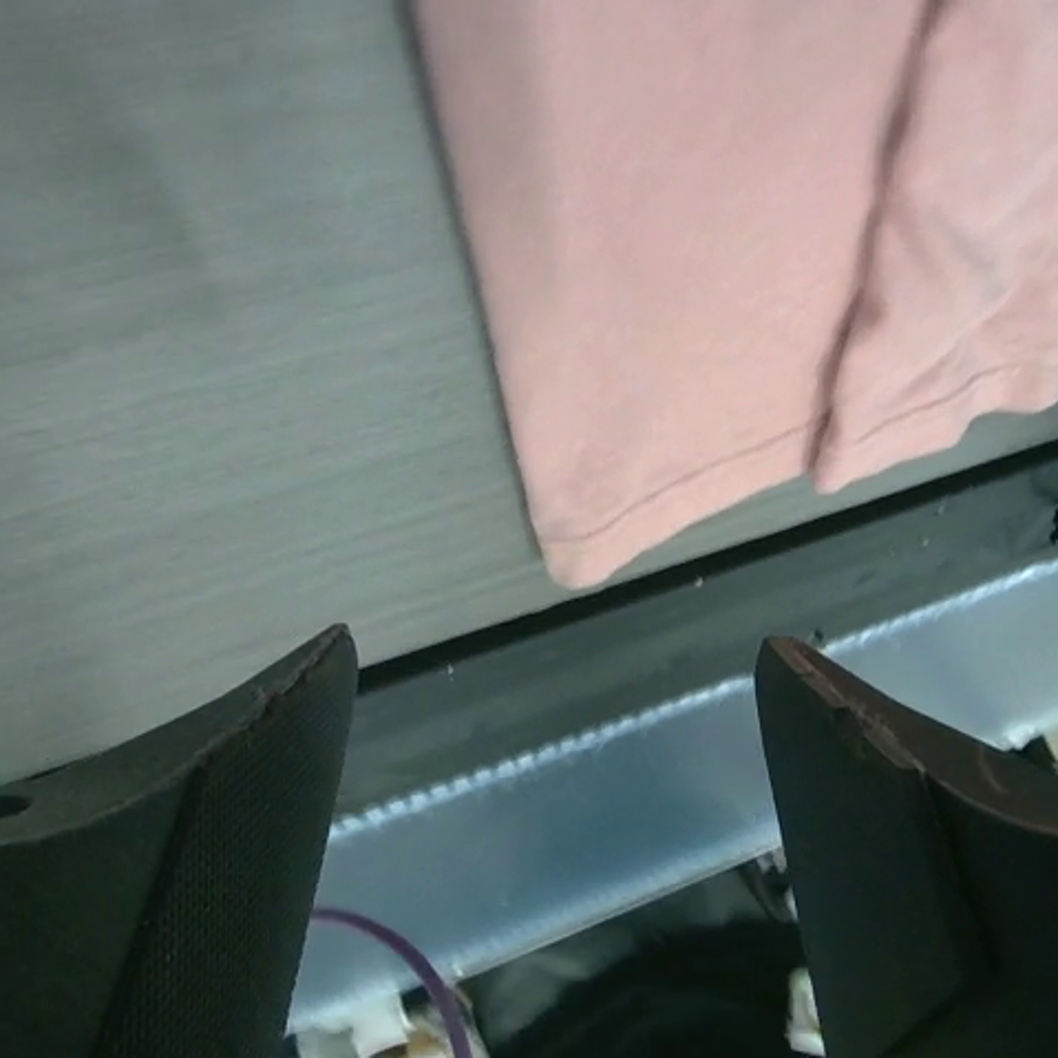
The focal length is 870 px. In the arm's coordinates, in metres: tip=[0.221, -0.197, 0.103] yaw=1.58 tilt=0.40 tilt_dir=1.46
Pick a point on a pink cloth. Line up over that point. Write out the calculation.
Pink cloth: at (787, 237)
Spot straight below the gripper: (414, 328)
Error right in the image ~ 0.098 m
Error up in the image ~ 0.000 m
Image right, in the arm's axes = (cos(yaw), sin(yaw)) = (cos(1.58), sin(1.58)) = (-0.009, 1.000)
Image up, in the arm's axes = (-sin(yaw), cos(yaw)) = (-1.000, -0.009)
Move = error right * image right + error up * image up = 0.098 * (-0.009, 1.000) + 0.000 * (-1.000, -0.009) = (-0.001, 0.098) m
Goal = tip + move = (0.221, -0.197) + (-0.001, 0.098) = (0.220, -0.099) m
Length of the move = sqrt((-0.001)**2 + 0.098**2) = 0.098 m
Lined up before the move (within 0.02 m)? 0.098 >= 0.02, so no
